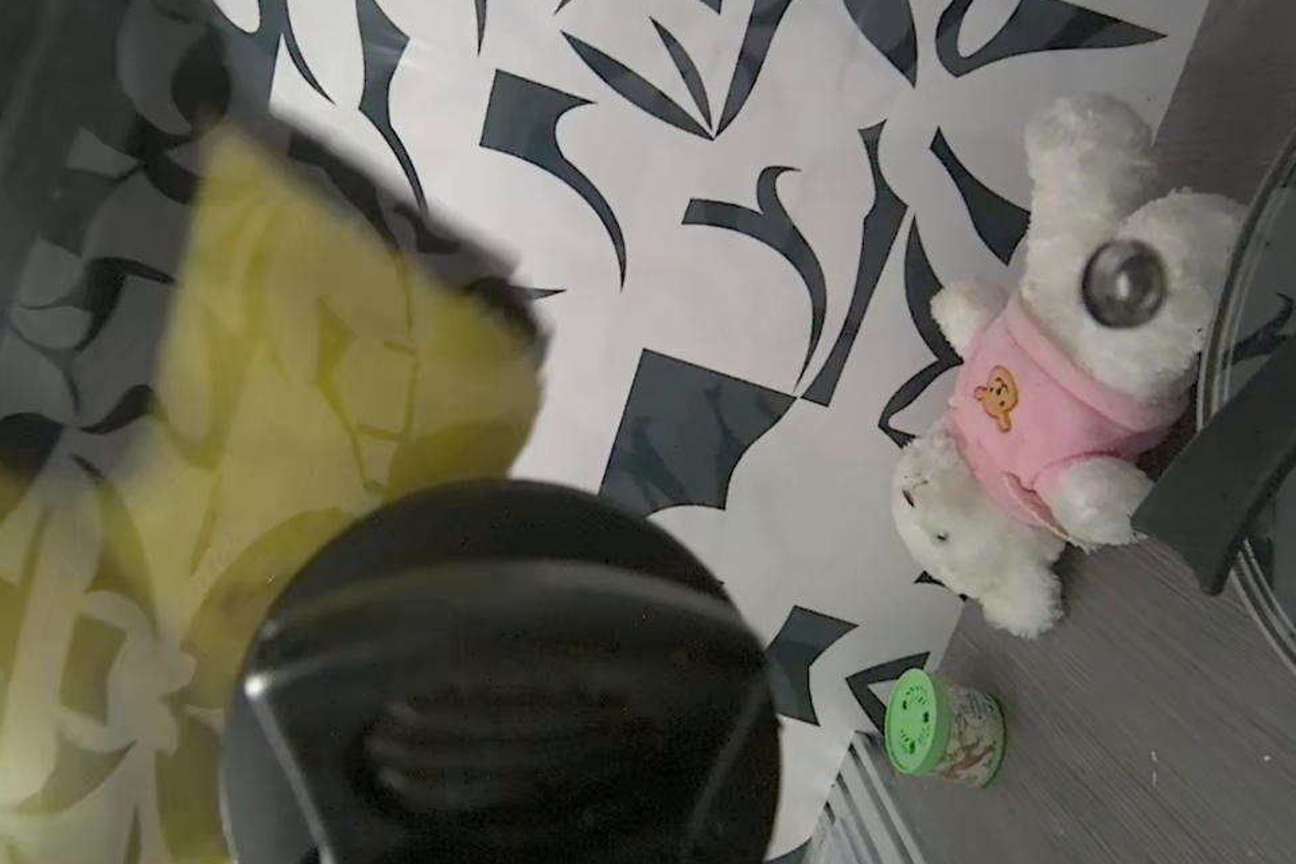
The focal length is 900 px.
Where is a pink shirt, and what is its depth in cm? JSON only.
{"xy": [1030, 417], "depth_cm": 54.1}
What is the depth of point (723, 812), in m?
0.087
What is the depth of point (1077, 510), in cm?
50.6
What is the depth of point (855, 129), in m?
0.691
